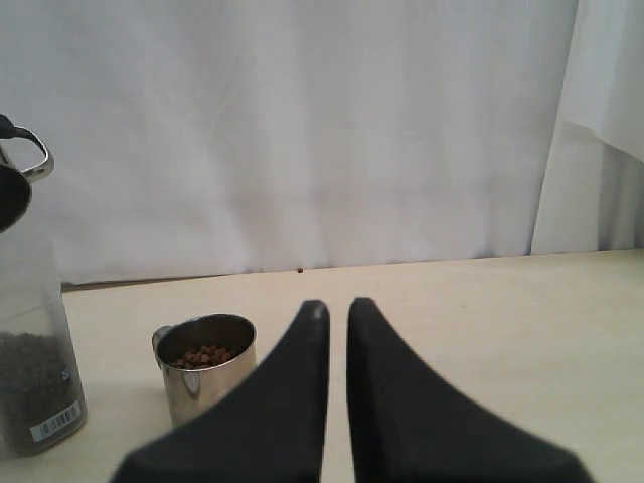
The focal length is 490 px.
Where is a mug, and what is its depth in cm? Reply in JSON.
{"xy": [193, 389], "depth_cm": 38.8}
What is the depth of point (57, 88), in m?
0.618
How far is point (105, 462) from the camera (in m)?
0.402
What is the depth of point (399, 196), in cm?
70.7
